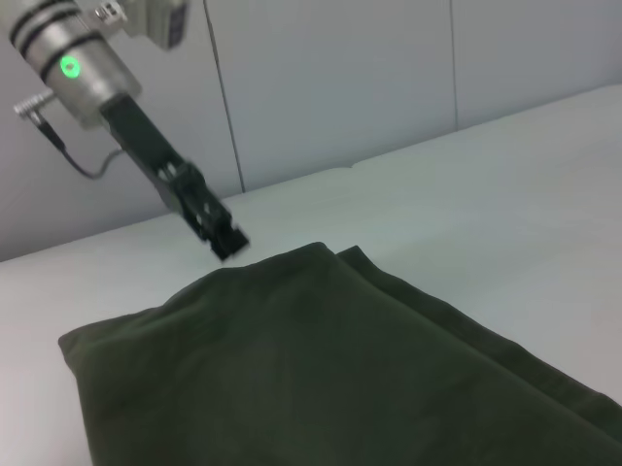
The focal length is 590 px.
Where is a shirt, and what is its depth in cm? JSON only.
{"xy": [291, 369], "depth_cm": 38.8}
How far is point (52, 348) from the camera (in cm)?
48.0
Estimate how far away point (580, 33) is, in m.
1.024
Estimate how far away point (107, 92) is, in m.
0.418
